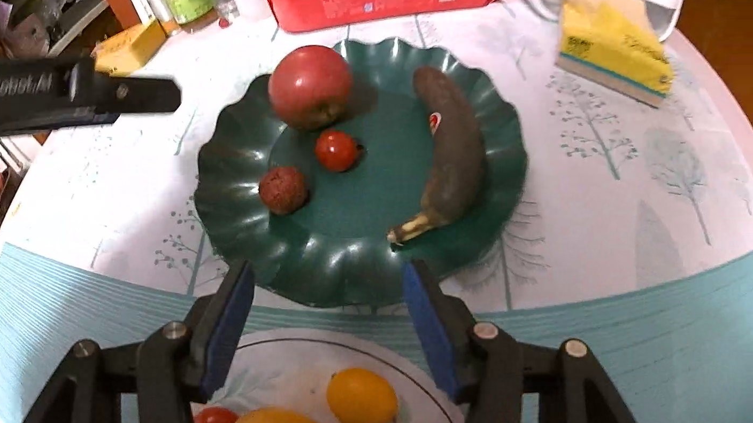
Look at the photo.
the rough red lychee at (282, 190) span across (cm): 3.3
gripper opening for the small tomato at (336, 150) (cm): 3.3
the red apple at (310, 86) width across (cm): 6.4
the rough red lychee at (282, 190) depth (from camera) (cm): 20.9
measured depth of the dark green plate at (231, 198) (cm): 23.4
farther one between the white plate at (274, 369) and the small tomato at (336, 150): small tomato
